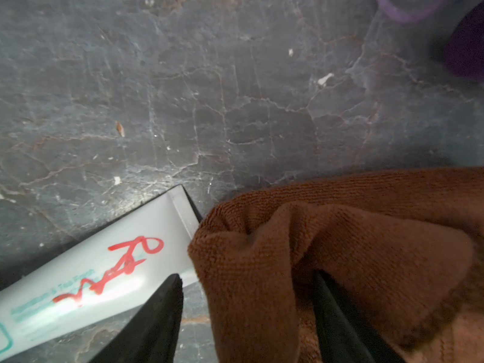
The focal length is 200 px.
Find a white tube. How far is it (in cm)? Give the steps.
Location: (105, 276)
Edges: (59, 255), (97, 321)
Apparent size = √((97 − 59)² + (321 − 255)²) = 76 px
Real size ≈ 3.8 cm
Depth = focal length × real size ÷ apparent size = 200 × 3.8 ÷ 76 = 10.0 cm
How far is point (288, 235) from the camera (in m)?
0.081
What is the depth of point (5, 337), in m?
0.101
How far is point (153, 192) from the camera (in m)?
0.107
